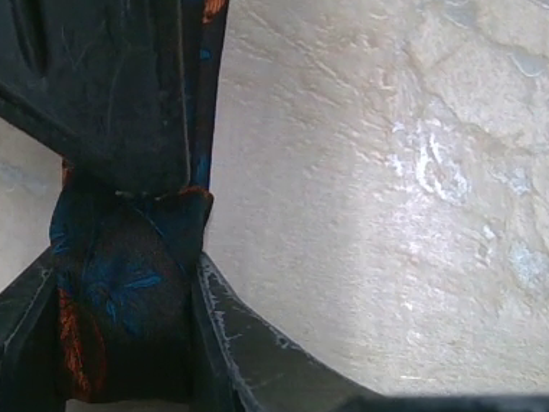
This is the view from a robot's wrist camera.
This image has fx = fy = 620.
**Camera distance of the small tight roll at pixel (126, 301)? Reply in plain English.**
Roughly 118mm.

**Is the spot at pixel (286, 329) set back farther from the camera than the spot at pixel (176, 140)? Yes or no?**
yes

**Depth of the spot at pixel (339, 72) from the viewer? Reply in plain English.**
That's 170mm.

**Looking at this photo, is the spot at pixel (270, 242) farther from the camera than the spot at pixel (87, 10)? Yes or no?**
yes

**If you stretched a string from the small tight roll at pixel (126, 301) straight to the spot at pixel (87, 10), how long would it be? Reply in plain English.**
That's roughly 56mm.

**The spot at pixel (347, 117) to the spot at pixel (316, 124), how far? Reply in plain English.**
Around 9mm, point to point.

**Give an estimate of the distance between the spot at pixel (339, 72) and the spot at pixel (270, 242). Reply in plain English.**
That's roughly 49mm.

